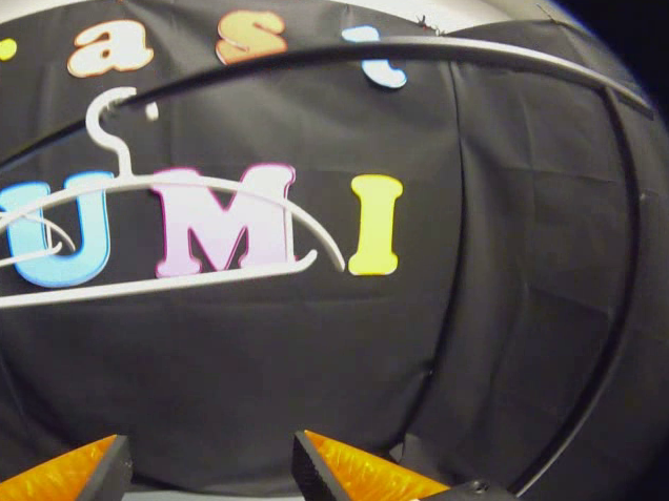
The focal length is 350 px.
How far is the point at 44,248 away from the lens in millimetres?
610

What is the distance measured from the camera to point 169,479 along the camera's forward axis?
2.785ft

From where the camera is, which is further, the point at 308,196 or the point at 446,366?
the point at 446,366

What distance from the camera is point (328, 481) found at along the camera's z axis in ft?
0.31

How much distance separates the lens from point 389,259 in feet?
3.35

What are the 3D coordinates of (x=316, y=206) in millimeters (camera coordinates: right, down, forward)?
(-44, -132, 897)

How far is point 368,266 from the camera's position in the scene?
3.247 ft

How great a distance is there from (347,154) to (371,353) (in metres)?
0.68

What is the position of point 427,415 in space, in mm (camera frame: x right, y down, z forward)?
(438, 706, 1189)

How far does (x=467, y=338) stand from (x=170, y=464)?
116.2cm

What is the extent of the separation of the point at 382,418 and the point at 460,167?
1.06 metres

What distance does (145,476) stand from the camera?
0.82 meters

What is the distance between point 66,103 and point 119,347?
2.537 feet

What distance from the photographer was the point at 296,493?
1135 mm

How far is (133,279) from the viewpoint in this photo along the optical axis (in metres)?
0.72

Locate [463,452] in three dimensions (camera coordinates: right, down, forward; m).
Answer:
(0.651, 0.886, 1.126)

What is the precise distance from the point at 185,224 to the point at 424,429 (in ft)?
4.12

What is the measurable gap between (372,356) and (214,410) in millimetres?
540

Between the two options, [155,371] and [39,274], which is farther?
[155,371]

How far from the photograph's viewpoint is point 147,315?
0.74 meters

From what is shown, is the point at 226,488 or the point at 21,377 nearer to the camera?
the point at 21,377
